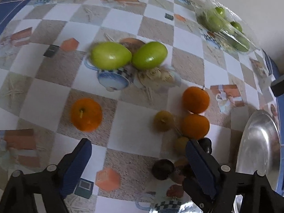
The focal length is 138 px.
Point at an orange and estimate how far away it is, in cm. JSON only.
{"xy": [86, 114], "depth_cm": 13.1}
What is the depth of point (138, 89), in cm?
18.4
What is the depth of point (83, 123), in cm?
13.1
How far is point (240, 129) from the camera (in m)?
0.204
